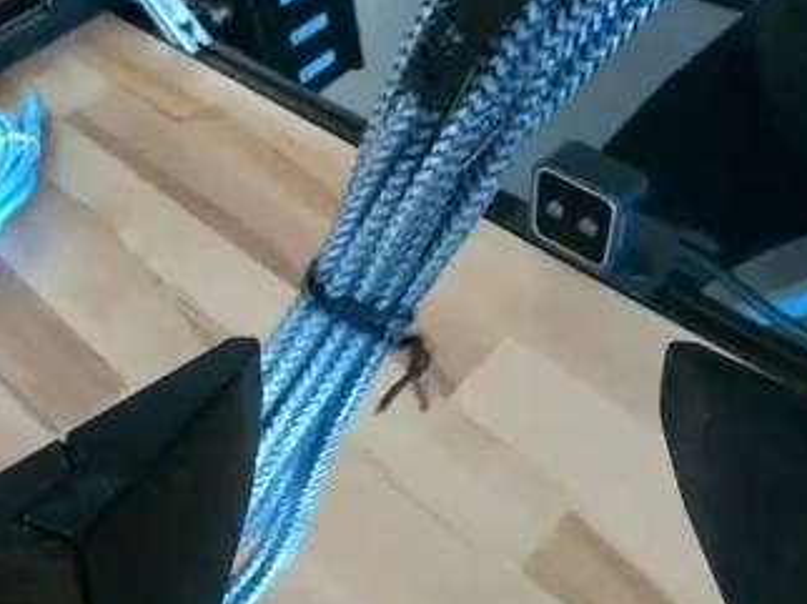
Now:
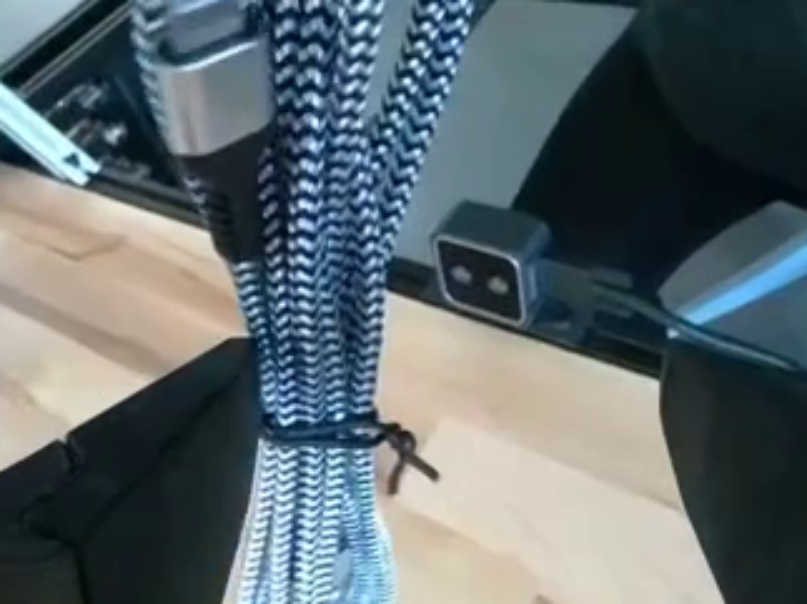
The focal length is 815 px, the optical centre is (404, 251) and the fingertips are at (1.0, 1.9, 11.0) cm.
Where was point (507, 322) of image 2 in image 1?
[586, 263]
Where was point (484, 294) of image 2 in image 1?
[572, 232]
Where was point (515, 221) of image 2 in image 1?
[619, 170]
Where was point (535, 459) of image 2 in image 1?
[588, 393]
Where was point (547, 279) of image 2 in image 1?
[636, 231]
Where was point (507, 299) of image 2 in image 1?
[593, 241]
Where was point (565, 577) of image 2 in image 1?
[597, 500]
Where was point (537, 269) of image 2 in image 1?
[629, 219]
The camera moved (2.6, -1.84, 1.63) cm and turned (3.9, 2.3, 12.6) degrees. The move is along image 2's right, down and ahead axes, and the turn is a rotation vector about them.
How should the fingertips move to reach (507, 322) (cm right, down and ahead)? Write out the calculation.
Same point in image 1: (586, 263)
Lens distortion: small
Without the rotation = (586, 263) rotated by (-3.9, -2.3, -12.6) degrees = (557, 282)
Shift in x = 557 - 507 = 50 px
Pixels from centre = 557 - 404 = 153 px
Depth = (focal length × move right - pixels from centre × move ahead) / shift = (815 × 2.6 - 153 × 1.63) / 50 = (2119 - 249.39) / 50 = 1869.61 / 50 = 37.4 cm
Right of the camera = (x - centre x) × depth / focal length = (507 - 404) × 37.4 / 815 = 4.7 cm
Down from the camera = (y - centre y) × depth / focal length = (322 - 251) × 37.4 / 815 = 3.3 cm
Offset = (right, down, depth) - fingertips = (4.7, 3.3, 37.4) - (1.0, 1.9, 11.0) = (3.7, 1.4, 26.4) cm
If I closed now, would that point be between the fingertips? no
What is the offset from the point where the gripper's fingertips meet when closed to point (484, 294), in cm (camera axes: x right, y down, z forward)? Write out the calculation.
Same point in image 1: (572, 232)
Lens distortion: small
Without the rotation = (572, 232) rotated by (-3.9, -2.3, -12.6) degrees = (536, 255)
Shift in x = 536 - 484 = 52 px
Pixels from centre = 536 - 404 = 132 px
Depth = (focal length × move right - pixels from centre × move ahead) / shift = (815 × 2.6 - 132 × 1.63) / 52 = (2119 - 215.16) / 52 = 1903.84 / 52 = 36.6 cm
Right of the camera = (x - centre x) × depth / focal length = (484 - 404) × 36.6 / 815 = 3.6 cm
Down from the camera = (y - centre y) × depth / focal length = (294 - 251) × 36.6 / 815 = 1.9 cm
Offset = (right, down, depth) - fingertips = (3.6, 1.9, 36.6) - (1.0, 1.9, 11.0) = (2.6, 0.0, 25.6) cm
If I closed now, would that point be between the fingertips? no
